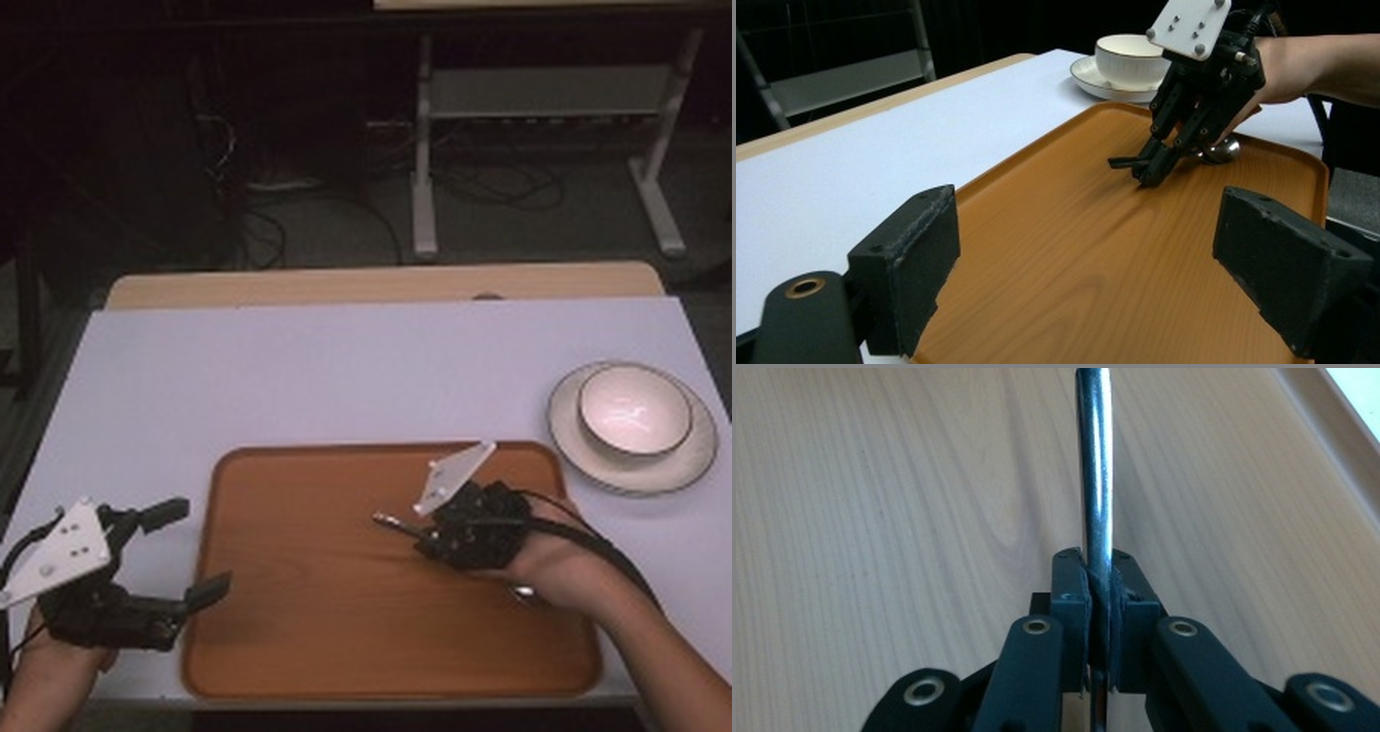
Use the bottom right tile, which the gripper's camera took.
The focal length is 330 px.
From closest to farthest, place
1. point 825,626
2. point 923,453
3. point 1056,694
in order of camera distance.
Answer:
point 1056,694 → point 825,626 → point 923,453

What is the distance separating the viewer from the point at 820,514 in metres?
0.12

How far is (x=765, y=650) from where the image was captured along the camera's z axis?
0.352 feet

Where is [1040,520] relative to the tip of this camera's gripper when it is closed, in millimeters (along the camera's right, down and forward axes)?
(-15, -18, 11)

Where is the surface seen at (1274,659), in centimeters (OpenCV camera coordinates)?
(7.4, 3.8, 11.2)

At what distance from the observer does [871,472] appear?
127 mm

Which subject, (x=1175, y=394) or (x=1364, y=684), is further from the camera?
(x=1175, y=394)

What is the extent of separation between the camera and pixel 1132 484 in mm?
130

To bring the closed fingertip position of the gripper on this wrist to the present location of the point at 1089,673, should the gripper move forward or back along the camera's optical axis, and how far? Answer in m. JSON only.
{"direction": "back", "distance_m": 0.032}

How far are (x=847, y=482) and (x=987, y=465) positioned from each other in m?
0.05

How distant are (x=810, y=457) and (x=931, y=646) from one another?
3.51 inches

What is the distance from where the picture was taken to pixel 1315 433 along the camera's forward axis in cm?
13.9

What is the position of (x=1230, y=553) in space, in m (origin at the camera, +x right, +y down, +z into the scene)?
(0.064, 0.001, 0.122)

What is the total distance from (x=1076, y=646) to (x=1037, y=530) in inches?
2.31

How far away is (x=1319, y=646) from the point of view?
4.47 inches

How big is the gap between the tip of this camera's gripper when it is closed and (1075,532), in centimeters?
1.7

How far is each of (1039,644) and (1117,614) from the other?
2.1cm

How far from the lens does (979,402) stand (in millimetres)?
138

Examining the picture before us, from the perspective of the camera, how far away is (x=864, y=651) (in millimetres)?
108

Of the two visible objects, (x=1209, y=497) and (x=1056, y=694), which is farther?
(x=1209, y=497)

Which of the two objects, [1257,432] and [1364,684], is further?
[1257,432]

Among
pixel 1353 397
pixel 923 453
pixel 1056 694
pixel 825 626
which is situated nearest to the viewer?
pixel 1056 694

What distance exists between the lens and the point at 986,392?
14.0 centimetres

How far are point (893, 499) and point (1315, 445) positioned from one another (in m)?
0.17

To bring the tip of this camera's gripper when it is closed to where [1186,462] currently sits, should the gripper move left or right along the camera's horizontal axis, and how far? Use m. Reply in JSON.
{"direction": "right", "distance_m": 0.043}

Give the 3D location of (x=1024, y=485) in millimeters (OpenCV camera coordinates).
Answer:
(-13, -25, 128)

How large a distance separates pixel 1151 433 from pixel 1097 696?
0.345ft
